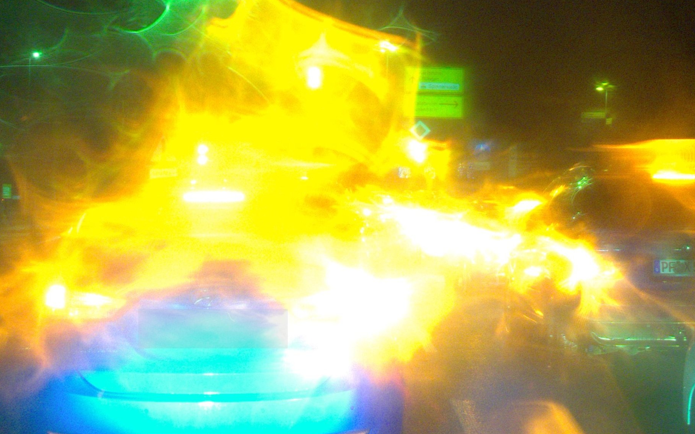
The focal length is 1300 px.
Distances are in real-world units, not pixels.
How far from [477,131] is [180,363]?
44.8 meters

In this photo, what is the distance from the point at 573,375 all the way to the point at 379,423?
4387mm

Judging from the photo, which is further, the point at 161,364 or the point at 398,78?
the point at 398,78

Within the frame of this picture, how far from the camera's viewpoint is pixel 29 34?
1510 centimetres

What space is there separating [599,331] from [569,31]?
40599mm

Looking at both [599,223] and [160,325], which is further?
[599,223]

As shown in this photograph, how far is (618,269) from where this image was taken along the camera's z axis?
9745 mm

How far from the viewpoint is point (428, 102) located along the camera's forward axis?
1960 inches

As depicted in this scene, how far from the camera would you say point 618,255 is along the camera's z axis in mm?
9757

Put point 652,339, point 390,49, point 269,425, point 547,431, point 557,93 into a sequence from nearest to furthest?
1. point 269,425
2. point 547,431
3. point 652,339
4. point 557,93
5. point 390,49

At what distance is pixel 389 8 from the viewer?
49461 mm

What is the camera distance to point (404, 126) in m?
49.9

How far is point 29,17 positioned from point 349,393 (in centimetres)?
1062

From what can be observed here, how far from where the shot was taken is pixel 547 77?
4949 centimetres

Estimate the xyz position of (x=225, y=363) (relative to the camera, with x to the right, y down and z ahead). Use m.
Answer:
(-0.52, 0.63, 5.59)

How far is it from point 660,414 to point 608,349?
2.12 ft

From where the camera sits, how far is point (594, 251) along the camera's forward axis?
9782mm

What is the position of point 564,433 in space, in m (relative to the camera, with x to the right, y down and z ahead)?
(1.38, 1.37, 8.30)

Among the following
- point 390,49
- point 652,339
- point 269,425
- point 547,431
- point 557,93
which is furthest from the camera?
point 390,49

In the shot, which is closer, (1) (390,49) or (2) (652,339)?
(2) (652,339)

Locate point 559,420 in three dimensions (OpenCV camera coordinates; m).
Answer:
(1.43, 1.36, 8.84)

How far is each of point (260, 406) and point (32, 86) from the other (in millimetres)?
10195

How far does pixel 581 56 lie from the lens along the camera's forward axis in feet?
160
